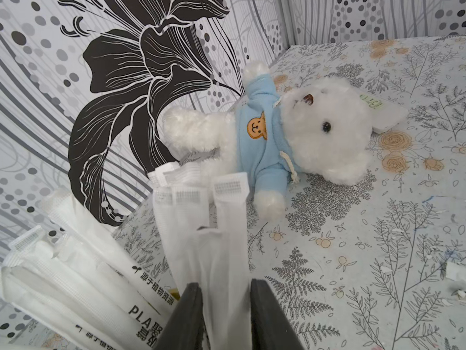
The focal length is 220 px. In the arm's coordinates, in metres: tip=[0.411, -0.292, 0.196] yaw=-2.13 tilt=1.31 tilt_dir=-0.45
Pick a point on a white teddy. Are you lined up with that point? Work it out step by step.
White teddy: pixel (313, 129)
Where the gripper would land if it went straight down: (224, 290)
Offset right in the picture ≈ 0.082 m
Offset up in the picture ≈ 0.190 m
Picture right, in the arm's axes = (cos(yaw), sin(yaw)) = (cos(-2.13), sin(-2.13)) = (-0.531, -0.848)
Picture up, in the arm's axes = (-sin(yaw), cos(yaw)) = (0.848, -0.531)
Move = offset right × picture right + offset up × picture up = 0.082 × (-0.531, -0.848) + 0.190 × (0.848, -0.531) = (0.118, -0.170) m
New position = tip + move = (0.411, -0.292) + (0.118, -0.170) = (0.529, -0.462) m
Distance to move = √(0.118² + (-0.170)²) = 0.207 m
Lined up (within 0.02 m)? 0.207 ≥ 0.02, so no
